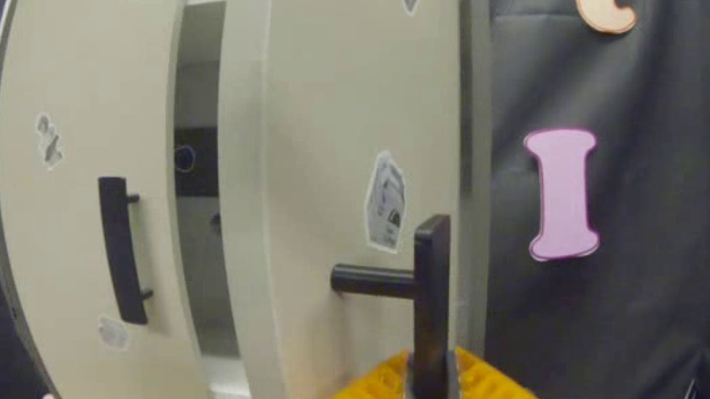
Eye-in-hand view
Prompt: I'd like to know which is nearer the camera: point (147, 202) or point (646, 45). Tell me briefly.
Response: Point (147, 202) is in front.

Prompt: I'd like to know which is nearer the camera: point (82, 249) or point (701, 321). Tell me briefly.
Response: Point (82, 249) is in front.

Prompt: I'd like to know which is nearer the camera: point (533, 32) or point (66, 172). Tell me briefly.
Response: Point (66, 172) is in front.

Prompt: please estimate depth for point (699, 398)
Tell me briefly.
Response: Roughly 81.8cm.

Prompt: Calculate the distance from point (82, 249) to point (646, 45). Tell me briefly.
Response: I get 114.7cm.

